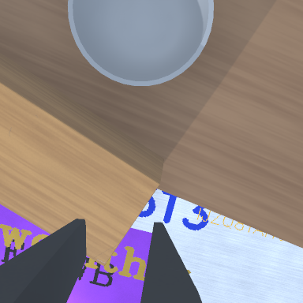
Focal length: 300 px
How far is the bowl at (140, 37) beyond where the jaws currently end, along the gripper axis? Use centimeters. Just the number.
10.8

